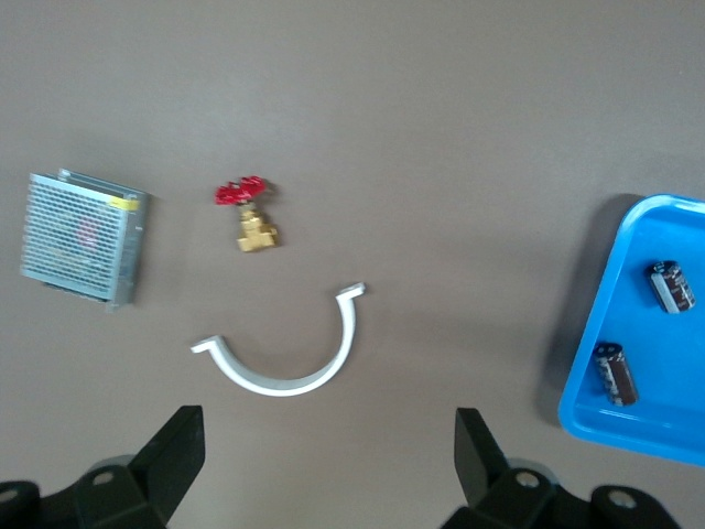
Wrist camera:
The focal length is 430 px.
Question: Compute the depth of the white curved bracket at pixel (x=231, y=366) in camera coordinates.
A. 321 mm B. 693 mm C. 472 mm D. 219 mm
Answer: C.

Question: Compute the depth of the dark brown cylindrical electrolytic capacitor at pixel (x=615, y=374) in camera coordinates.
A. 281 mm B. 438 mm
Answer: B.

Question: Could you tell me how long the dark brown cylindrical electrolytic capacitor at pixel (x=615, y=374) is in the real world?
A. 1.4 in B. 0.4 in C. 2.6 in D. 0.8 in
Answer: C.

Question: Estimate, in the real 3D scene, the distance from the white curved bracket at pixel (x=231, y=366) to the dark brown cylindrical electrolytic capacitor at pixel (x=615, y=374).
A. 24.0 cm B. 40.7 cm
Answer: B.

